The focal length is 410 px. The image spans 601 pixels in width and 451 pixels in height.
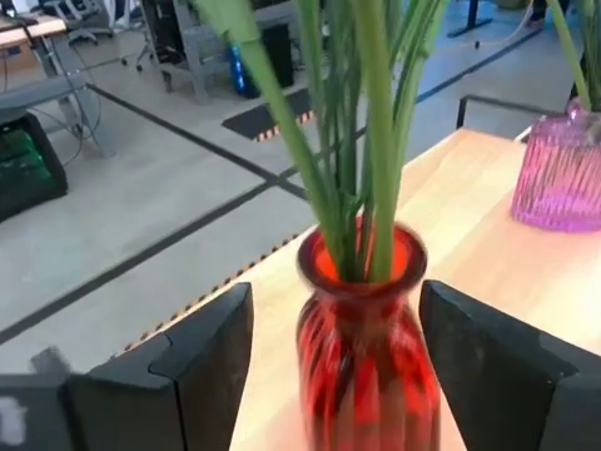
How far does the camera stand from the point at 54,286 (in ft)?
5.902

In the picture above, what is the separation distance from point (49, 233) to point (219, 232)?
3.056ft

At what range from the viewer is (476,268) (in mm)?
255

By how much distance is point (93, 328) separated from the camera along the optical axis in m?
1.584

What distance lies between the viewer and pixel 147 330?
60.96 inches

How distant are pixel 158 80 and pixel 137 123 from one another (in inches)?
34.41

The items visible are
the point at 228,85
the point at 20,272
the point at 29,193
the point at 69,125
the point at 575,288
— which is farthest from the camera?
the point at 228,85

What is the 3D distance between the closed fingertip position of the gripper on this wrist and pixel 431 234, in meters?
0.195

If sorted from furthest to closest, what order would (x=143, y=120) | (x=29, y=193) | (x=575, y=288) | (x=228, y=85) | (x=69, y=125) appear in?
(x=228, y=85)
(x=143, y=120)
(x=69, y=125)
(x=29, y=193)
(x=575, y=288)

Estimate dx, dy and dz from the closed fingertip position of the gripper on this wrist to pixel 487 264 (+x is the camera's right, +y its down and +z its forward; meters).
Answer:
(0.109, 0.005, 0.148)

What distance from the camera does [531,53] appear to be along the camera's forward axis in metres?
3.390

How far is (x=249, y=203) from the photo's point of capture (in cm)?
214.2

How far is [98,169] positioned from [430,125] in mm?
2158

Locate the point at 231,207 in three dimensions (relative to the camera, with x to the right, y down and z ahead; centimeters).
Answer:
(-36.5, -9.5, 213.9)

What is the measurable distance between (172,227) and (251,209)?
40.7 centimetres

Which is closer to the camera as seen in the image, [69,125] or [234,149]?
[234,149]

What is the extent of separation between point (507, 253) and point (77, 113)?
10.453ft

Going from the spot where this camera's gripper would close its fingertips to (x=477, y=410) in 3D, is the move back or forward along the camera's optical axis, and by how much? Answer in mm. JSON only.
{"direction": "back", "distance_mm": 31}

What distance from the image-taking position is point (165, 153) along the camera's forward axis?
8.881 feet

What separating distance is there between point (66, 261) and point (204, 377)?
2160mm

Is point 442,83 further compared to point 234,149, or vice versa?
point 442,83

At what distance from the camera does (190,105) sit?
321.7 centimetres

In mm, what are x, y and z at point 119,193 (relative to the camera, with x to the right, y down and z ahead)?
(-1055, -186, 2365)

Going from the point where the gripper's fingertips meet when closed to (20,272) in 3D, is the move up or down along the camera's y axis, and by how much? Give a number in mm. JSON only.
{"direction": "down", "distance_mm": 200}

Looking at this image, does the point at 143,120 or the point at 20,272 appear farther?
the point at 143,120

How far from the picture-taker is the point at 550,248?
0.859 feet

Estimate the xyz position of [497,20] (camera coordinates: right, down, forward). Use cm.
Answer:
(202.9, -210.7, 413.5)
